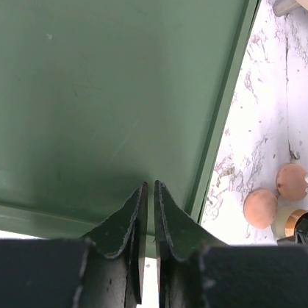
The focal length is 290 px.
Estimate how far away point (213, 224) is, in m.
0.417
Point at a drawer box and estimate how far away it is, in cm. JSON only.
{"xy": [61, 85], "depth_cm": 13.6}
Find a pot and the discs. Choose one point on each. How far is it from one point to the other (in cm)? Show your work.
Pot: pixel (283, 222), depth ≈ 44.6 cm
Discs: pixel (260, 207), depth ≈ 42.8 cm
Difference in the image plane ≈ 5.1 cm
Depth difference = 44.6 − 42.8 = 1.8 cm
Straight-line distance = √(difference in the image plane² + depth difference²) = √(5.1² + 1.8²) = 5.4 cm
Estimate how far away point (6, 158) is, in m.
0.129
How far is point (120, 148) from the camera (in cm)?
14.6
